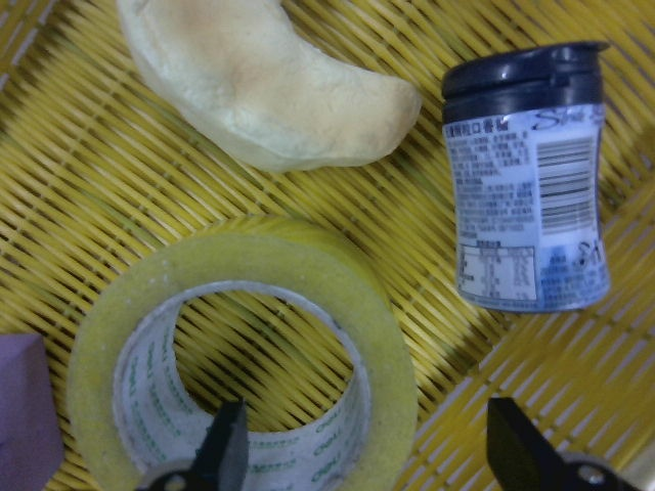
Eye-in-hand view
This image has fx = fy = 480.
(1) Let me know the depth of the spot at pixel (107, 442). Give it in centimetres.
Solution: It's about 15 cm away.
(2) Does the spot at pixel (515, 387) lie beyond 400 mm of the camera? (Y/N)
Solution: N.
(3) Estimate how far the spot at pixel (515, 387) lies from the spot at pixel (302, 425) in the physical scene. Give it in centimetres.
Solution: Around 9 cm.
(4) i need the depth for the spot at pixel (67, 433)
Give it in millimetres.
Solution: The camera is 200 mm from the spot at pixel (67, 433).
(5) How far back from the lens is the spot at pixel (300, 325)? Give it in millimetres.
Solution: I'd estimate 197 mm.
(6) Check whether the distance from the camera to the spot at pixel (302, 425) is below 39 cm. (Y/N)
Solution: Y.
